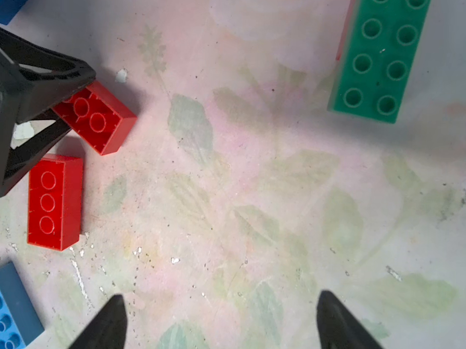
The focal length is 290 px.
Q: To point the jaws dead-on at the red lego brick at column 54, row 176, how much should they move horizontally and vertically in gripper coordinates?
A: Left by 120 mm, down by 31 mm
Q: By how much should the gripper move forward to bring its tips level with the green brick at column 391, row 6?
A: 95 mm
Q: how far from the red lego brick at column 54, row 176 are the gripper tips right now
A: 171 mm
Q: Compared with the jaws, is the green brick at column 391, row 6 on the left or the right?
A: Right
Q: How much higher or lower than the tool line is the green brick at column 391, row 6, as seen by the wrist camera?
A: Up by 80 mm
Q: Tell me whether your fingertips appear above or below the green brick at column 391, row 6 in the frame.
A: Below
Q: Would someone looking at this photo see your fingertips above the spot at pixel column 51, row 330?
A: Yes
